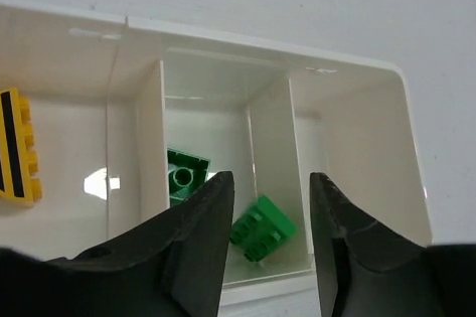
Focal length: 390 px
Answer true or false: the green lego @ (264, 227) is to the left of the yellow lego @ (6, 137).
false
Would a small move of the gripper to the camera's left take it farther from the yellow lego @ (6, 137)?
no
